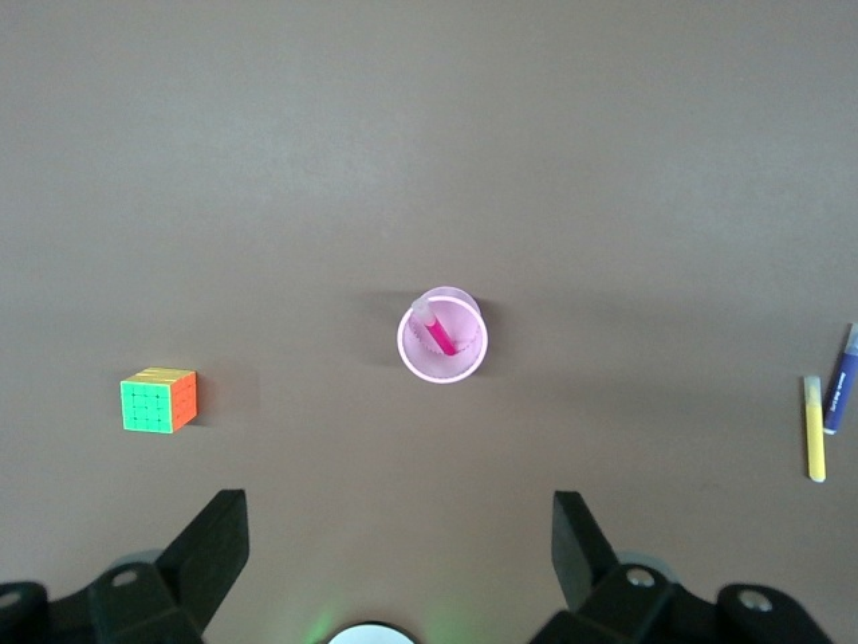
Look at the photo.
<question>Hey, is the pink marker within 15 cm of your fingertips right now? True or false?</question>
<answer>False.</answer>
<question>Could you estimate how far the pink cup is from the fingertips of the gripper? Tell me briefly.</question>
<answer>About 41.0 cm straight-line.</answer>
